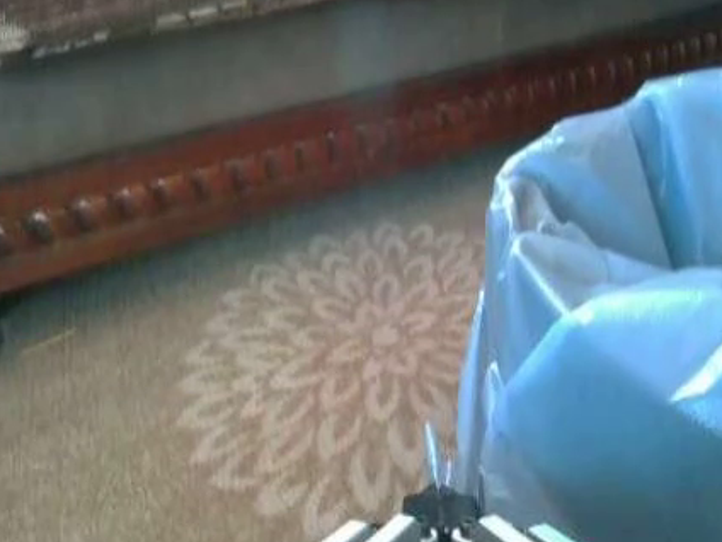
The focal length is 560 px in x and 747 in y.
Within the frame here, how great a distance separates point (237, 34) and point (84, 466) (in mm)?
361

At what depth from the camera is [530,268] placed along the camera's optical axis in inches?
6.73

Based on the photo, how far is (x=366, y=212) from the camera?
85.2 centimetres

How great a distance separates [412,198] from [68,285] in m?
0.489

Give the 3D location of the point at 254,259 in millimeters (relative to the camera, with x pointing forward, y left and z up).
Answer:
(777, 142, 10)

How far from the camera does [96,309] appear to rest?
0.727 metres

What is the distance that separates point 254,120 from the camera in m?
0.660

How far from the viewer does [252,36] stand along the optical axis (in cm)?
63.4

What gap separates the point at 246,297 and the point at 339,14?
0.911 ft

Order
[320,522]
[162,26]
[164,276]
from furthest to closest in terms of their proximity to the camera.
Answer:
[164,276] → [162,26] → [320,522]

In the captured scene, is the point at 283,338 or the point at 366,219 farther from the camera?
the point at 366,219

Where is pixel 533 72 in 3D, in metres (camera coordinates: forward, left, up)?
(0.792, -0.249, 0.212)

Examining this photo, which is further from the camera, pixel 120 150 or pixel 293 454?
pixel 120 150

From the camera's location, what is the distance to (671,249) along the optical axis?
0.851ft

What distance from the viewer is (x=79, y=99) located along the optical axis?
586mm

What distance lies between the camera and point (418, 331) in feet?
2.054

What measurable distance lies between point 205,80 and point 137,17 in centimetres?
11.7
